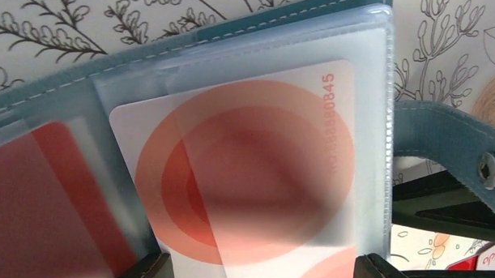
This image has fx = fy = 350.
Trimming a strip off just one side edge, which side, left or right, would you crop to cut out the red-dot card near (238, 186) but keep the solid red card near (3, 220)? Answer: right
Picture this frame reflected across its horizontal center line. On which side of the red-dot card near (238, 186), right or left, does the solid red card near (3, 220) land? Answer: left
